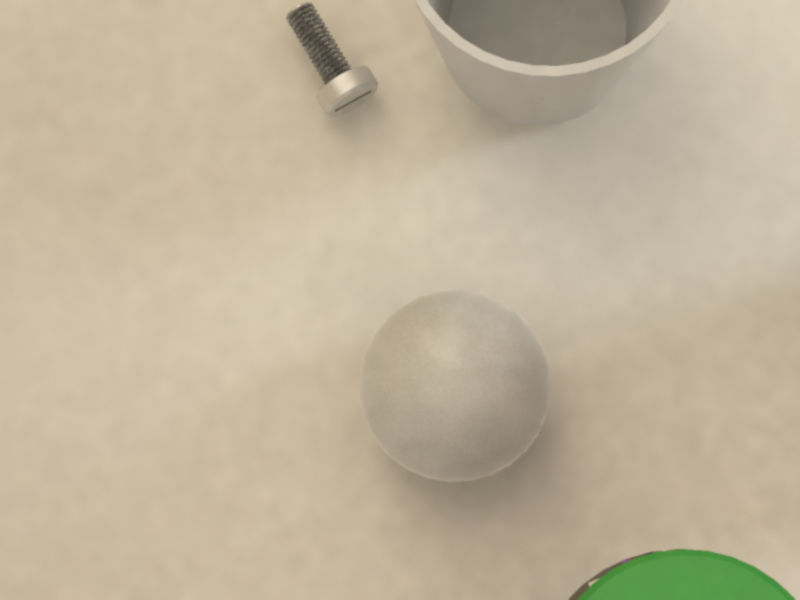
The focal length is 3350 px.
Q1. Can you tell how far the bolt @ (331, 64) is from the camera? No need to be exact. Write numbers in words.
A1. one hundred three centimetres

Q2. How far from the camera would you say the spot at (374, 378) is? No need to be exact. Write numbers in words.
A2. ninety-eight centimetres

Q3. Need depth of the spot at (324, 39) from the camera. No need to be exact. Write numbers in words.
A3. one hundred three centimetres

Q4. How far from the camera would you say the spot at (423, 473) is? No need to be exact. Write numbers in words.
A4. ninety-eight centimetres

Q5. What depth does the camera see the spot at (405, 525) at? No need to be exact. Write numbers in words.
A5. one hundred one centimetres

